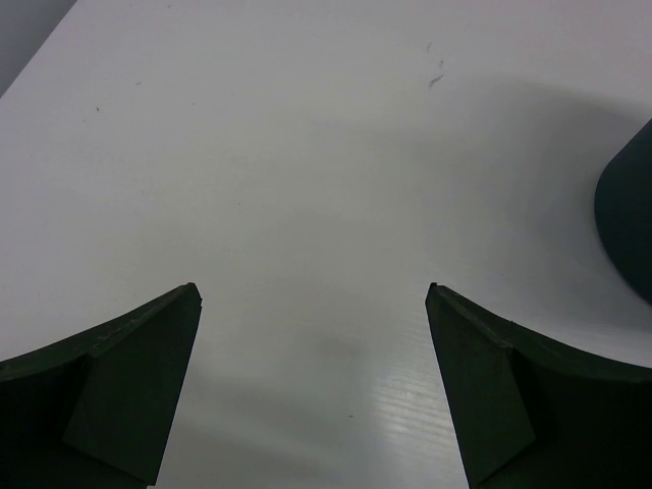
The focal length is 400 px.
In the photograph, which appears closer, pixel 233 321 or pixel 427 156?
pixel 233 321

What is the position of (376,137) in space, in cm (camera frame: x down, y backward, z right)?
(-8.6, -31.7, 3.7)

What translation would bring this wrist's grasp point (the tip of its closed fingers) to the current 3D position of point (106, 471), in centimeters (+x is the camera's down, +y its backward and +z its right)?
(3.2, 6.1, -4.3)

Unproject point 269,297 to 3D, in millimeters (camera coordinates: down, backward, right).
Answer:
(35, -264, -40)

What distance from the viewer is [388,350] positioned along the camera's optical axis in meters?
0.250

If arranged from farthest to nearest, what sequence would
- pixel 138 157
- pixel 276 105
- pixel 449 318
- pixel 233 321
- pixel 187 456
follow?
1. pixel 276 105
2. pixel 138 157
3. pixel 233 321
4. pixel 187 456
5. pixel 449 318

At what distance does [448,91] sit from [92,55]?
0.319 m

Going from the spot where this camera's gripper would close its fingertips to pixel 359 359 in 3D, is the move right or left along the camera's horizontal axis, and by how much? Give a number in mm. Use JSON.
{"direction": "right", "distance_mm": 25}

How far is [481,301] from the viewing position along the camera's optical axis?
0.262 m

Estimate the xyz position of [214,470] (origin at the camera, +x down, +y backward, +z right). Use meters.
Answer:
(0.127, -0.223, -0.065)

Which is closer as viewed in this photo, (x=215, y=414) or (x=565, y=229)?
(x=215, y=414)

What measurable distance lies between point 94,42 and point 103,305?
10.13 inches

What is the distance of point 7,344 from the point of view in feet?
0.827

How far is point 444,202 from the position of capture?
0.962 feet

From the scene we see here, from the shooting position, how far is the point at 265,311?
261 mm

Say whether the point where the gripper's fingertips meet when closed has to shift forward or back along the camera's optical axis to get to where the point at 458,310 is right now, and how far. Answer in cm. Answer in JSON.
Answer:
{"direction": "back", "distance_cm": 3.3}

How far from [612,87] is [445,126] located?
15.5 cm

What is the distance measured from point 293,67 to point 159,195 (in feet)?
0.528

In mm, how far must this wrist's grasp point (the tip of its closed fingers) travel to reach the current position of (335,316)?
114

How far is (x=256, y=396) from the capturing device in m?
0.239

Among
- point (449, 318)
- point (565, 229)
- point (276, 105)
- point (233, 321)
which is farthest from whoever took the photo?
point (276, 105)

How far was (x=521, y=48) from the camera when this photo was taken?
35.8cm

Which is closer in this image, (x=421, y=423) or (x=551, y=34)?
(x=421, y=423)

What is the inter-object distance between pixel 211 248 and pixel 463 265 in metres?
0.174

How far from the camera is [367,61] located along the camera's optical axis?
35.2cm

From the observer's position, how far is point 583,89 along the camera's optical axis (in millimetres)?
337

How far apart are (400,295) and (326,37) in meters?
0.251
